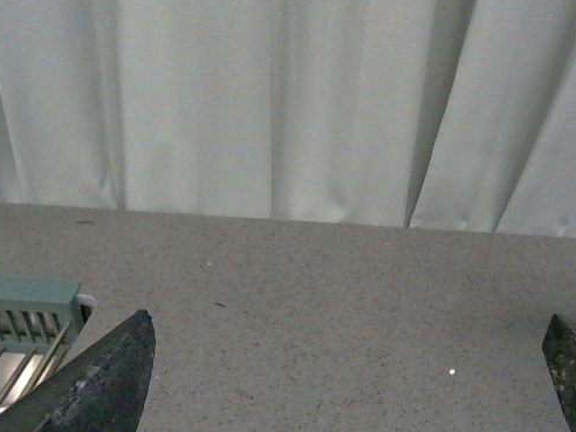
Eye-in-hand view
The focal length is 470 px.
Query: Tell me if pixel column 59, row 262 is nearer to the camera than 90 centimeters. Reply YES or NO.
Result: YES
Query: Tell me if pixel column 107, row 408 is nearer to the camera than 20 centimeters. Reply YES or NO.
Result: YES
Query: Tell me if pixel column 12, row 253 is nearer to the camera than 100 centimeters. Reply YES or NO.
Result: YES
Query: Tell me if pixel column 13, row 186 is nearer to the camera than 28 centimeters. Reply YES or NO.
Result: NO
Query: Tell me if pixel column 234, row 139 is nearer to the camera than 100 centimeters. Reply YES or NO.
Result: YES
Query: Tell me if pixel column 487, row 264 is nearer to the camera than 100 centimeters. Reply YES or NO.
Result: YES
